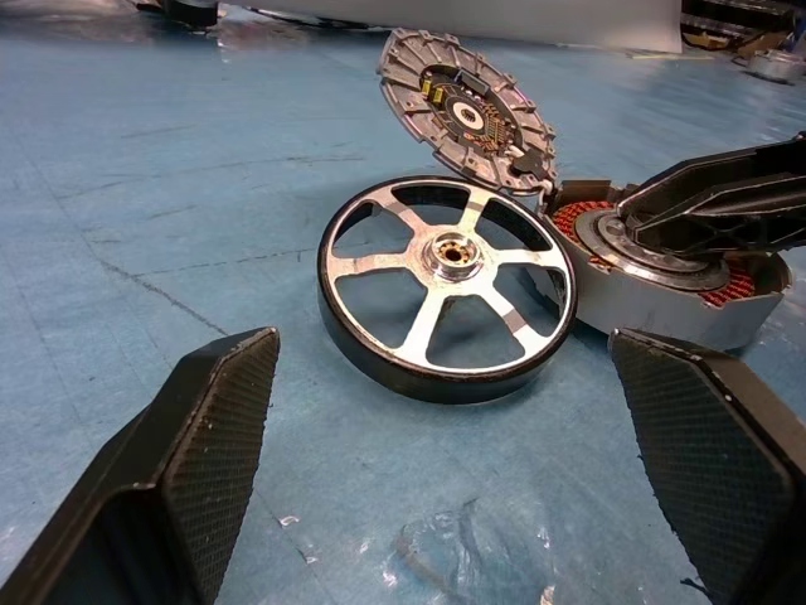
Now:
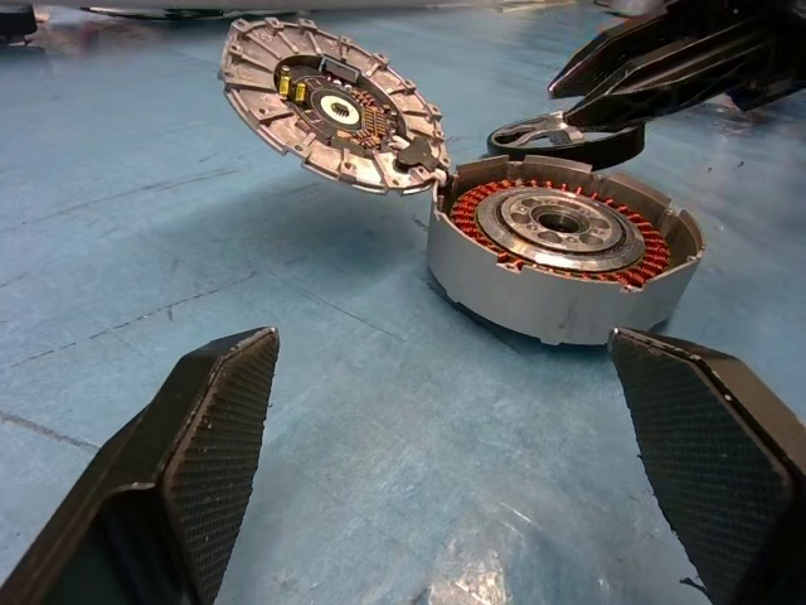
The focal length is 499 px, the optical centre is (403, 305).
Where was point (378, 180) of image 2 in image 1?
[493, 178]
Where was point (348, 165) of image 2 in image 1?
[471, 161]
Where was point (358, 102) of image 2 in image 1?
[484, 112]
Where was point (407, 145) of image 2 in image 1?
[521, 155]
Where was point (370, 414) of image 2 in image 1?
[452, 365]
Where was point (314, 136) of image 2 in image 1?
[445, 132]
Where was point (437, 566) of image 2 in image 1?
[490, 487]
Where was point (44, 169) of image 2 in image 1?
[212, 132]
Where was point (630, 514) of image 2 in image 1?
hidden
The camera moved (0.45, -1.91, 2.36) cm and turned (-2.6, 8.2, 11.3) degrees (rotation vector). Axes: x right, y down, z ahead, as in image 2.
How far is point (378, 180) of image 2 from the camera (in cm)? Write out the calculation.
Same point in image 1: (493, 178)
Lens distortion: small
With the camera's turn undone = (493, 178) rotated by (2.6, -8.2, -11.3) degrees = (393, 147)
Shift in y = 147 - 180 = -33 px
Pixels from centre = 147 - 305 = -158 px
Depth = (focal length * move down - pixels from centre * move ahead) / shift = (499 * (-1.91) - (-158) * 2.36) / (-33) = (-953.09 - (-372.88)) / (-33) = -580.21 / (-33) = 17.6 cm
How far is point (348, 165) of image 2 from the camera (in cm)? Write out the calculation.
Same point in image 1: (471, 161)
Lens distortion: small
With the camera's turn undone = (471, 161) rotated by (2.6, -8.2, -11.3) degrees = (368, 133)
Shift in y = 133 - 165 = -32 px
Pixels from centre = 133 - 305 = -172 px
Depth = (focal length * move down - pixels from centre * move ahead) / shift = (499 * (-1.91) - (-172) * 2.36) / (-32) = (-953.09 - (-405.92)) / (-32) = -547.17 / (-32) = 17.1 cm
